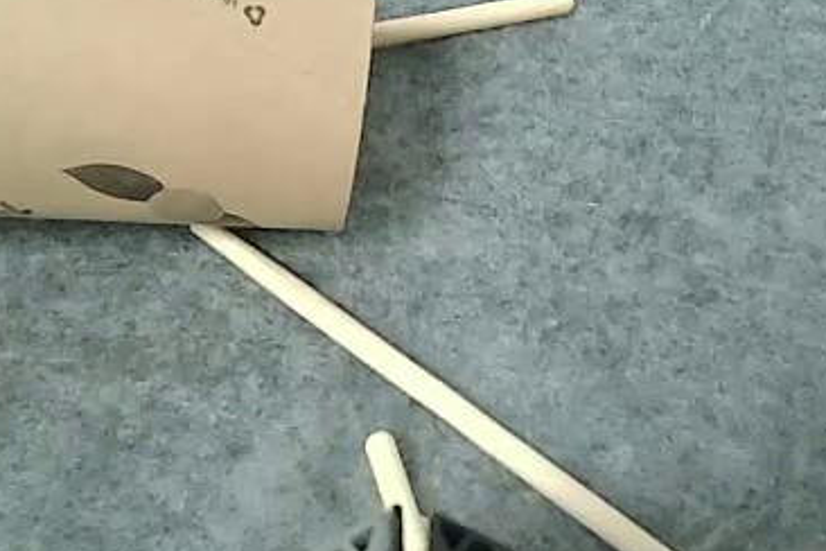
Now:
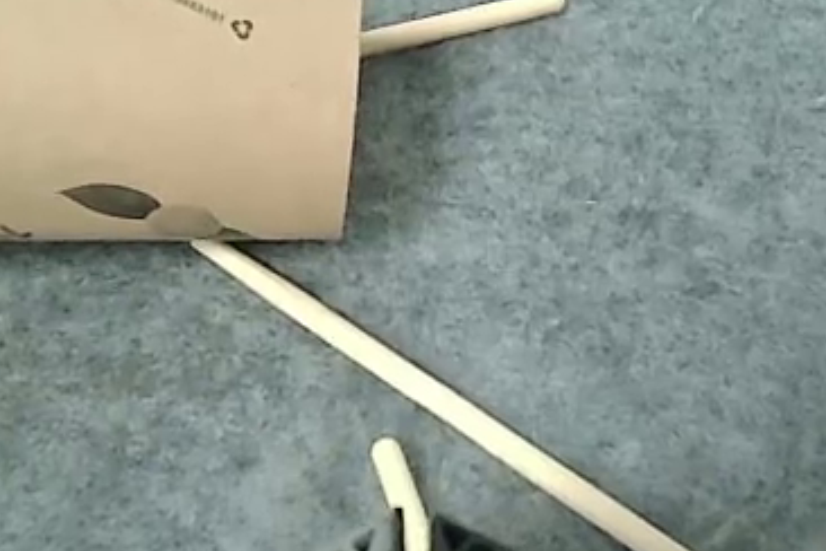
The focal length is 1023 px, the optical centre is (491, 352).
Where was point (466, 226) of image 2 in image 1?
[467, 223]
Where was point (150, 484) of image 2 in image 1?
[140, 468]
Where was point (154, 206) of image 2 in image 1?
[157, 189]
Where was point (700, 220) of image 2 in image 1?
[701, 227]
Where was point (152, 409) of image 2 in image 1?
[145, 393]
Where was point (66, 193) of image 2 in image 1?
[69, 171]
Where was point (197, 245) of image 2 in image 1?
[196, 229]
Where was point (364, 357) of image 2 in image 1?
[361, 350]
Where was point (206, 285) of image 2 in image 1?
[204, 270]
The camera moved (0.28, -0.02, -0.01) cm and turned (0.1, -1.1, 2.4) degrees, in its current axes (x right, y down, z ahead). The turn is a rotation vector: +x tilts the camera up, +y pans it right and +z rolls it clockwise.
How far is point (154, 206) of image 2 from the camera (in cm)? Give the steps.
Same point in image 1: (157, 189)
Lens distortion: small
With the camera's turn undone = (157, 189) rotated by (-0.1, 1.1, -2.4) degrees = (172, 205)
Parallax in x = 172 − 154 = 18 px
Pixels from centre = 172 − 491 = -319 px
Depth = (focal length × move right − pixels from centre × move ahead) ÷ parallax = (1023 × 0.28 − (-319) × (-0.01)) ÷ 18 = (286.44 − 3.19) ÷ 18 = 283.25 ÷ 18 = 15.7 cm
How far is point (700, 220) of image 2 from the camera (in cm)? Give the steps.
Same point in image 1: (701, 227)
Lens distortion: small
With the camera's turn undone = (701, 227) rotated by (-0.1, 1.1, -2.4) degrees = (716, 219)
Parallax in x = 716 − 700 = 16 px
Pixels from centre = 716 − 491 = 225 px
Depth = (focal length × move right − pixels from centre × move ahead) ÷ parallax = (1023 × 0.28 − 225 × (-0.01)) ÷ 16 = (286.44 − (-2.25)) ÷ 16 = 288.69 ÷ 16 = 18.0 cm
